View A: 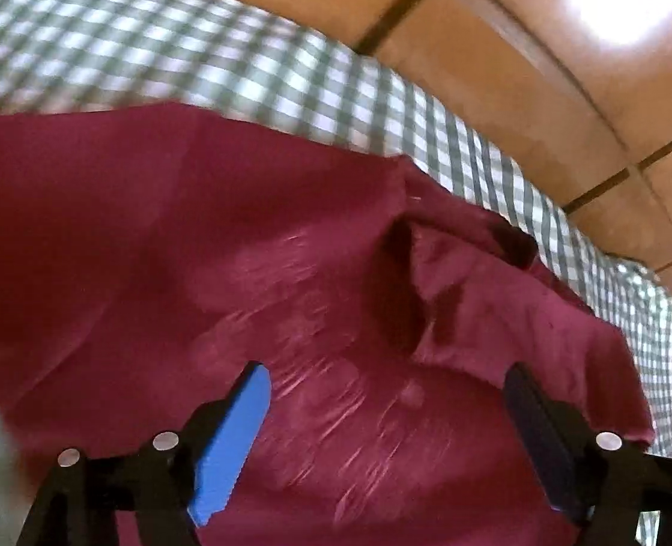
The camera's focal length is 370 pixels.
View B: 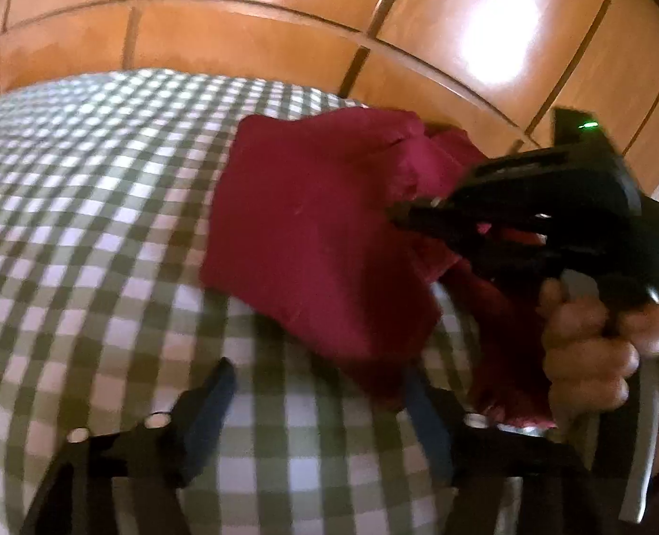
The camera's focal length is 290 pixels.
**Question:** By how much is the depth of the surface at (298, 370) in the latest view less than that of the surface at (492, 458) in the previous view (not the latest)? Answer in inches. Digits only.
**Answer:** 1.3

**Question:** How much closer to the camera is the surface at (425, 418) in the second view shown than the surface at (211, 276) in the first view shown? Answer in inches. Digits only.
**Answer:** 2.6

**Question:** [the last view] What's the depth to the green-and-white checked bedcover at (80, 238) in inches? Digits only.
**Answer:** 5.2

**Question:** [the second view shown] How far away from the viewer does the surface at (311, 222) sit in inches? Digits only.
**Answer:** 6.2

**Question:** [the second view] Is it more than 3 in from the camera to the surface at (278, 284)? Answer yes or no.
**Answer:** yes

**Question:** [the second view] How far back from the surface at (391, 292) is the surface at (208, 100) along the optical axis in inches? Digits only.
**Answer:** 5.4

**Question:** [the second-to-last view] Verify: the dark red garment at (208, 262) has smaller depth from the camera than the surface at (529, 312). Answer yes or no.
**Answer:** yes

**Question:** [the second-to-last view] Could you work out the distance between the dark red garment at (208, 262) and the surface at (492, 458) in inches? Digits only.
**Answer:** 6.9

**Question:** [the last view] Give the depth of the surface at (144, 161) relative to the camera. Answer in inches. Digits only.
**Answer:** 7.7

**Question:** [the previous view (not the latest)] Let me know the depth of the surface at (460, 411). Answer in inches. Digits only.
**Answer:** 7.1

